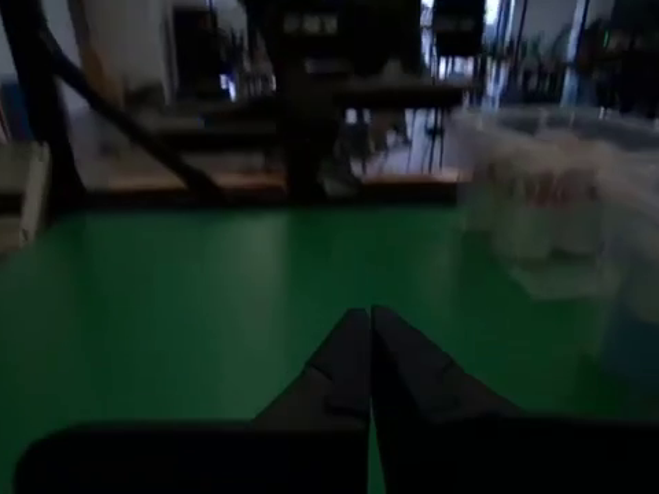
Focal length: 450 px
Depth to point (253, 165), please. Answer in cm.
about 98 cm
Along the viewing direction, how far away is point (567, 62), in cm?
about 418 cm
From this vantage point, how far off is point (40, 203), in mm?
about 604 mm
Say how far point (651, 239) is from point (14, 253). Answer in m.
about 0.65 m
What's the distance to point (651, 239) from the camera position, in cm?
about 28 cm
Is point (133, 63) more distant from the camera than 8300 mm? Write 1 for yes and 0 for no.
0
